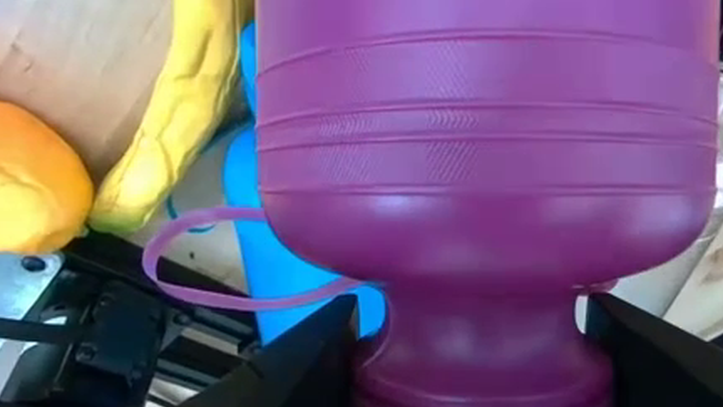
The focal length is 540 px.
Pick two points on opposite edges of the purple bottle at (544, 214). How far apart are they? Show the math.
True span ≈ 6.8 cm
Edge pixels: (266, 214), (707, 214)
Apparent span = 707 − 266 = 441 px
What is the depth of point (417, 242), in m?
0.073
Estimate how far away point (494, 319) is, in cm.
8.0
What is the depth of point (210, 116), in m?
0.202
